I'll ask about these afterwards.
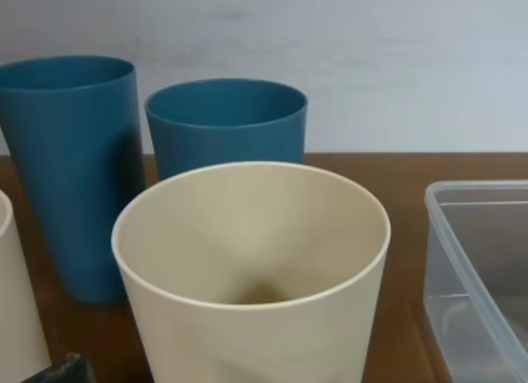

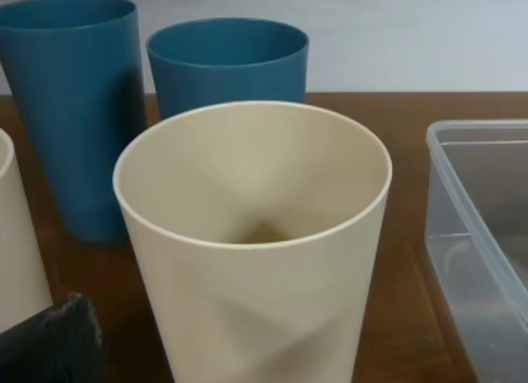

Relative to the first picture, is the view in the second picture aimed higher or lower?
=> lower
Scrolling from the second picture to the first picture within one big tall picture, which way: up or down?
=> up
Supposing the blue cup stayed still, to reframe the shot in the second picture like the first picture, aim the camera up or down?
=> up
